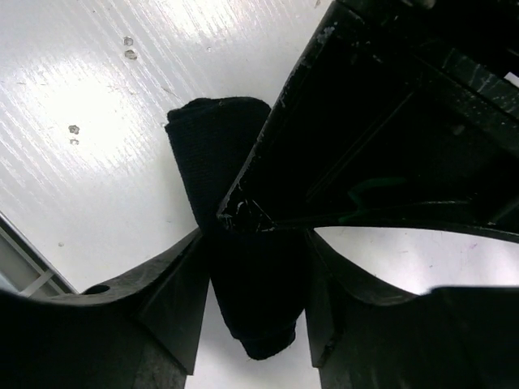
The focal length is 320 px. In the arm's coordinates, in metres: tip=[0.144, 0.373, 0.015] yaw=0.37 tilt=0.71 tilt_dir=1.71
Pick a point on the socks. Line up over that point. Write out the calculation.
Socks: at (215, 146)
Spot straight below the gripper: (254, 232)
Offset right in the image ≈ -0.018 m
Offset up in the image ≈ 0.041 m
Image right, in the arm's axes = (cos(yaw), sin(yaw)) = (cos(0.37), sin(0.37)) = (0.932, 0.362)
Image up, in the arm's axes = (-sin(yaw), cos(yaw)) = (-0.362, 0.932)
Move = offset right × image right + offset up × image up = -0.018 × (0.932, 0.362) + 0.041 × (-0.362, 0.932) = (-0.032, 0.032) m
New position = tip + move = (0.144, 0.373) + (-0.032, 0.032) = (0.112, 0.405) m
Length of the move = √((-0.032)² + 0.032²) = 0.045 m
Lined up before moving (within 0.02 m)? 0.045 ≥ 0.02, so no
